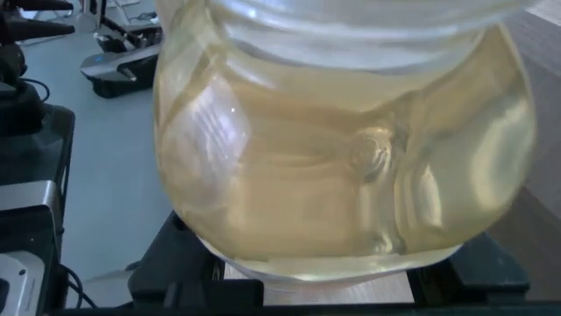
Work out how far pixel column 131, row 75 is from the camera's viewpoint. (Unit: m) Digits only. 1.62
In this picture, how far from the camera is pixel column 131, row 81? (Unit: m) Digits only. 1.63
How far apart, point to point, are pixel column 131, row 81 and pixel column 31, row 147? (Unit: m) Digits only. 1.29
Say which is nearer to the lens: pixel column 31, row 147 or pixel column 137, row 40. pixel column 31, row 147
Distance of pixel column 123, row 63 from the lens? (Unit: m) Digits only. 1.58
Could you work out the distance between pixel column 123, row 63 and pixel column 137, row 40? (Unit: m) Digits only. 0.21
